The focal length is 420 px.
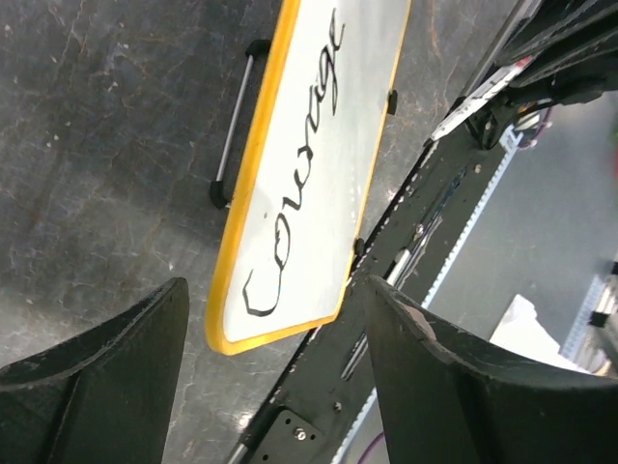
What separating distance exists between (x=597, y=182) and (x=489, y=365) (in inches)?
33.13

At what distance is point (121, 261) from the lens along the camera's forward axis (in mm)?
325

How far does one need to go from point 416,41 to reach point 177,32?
0.936ft

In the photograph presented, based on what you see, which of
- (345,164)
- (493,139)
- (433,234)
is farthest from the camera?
(493,139)

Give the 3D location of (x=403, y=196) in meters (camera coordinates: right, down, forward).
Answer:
(0.109, -0.041, 0.499)

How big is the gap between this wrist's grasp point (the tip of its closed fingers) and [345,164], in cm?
17.5

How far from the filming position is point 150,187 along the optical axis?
334 millimetres

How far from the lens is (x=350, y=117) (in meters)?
0.290

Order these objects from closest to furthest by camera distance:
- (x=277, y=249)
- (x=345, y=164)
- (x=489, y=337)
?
(x=277, y=249), (x=345, y=164), (x=489, y=337)

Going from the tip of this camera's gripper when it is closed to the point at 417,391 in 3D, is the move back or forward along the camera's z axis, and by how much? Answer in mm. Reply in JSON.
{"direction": "back", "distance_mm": 56}

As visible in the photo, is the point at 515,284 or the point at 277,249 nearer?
the point at 277,249

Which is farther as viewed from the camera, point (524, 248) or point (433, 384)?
point (524, 248)

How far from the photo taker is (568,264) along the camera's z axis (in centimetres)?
72.5

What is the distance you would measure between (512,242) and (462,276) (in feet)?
0.392

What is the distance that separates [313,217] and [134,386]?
0.574 feet

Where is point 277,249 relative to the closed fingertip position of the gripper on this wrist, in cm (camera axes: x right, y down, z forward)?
(-0.3, -1.0, 5.8)

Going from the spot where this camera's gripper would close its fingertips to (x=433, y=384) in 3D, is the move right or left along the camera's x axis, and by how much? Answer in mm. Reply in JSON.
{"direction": "right", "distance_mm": 37}

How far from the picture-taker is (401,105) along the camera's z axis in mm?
486

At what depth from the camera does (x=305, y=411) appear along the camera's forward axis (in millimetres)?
438

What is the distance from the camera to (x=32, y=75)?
28.2 cm

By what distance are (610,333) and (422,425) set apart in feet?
2.893

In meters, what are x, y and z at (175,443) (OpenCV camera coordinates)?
(-0.120, 0.188, 0.362)

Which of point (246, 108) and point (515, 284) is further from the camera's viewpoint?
point (515, 284)

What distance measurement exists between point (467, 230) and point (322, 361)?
268 millimetres

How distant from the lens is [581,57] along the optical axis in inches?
9.55

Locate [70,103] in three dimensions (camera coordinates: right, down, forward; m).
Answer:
(-0.177, -0.095, 0.296)

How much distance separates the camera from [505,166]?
605 millimetres
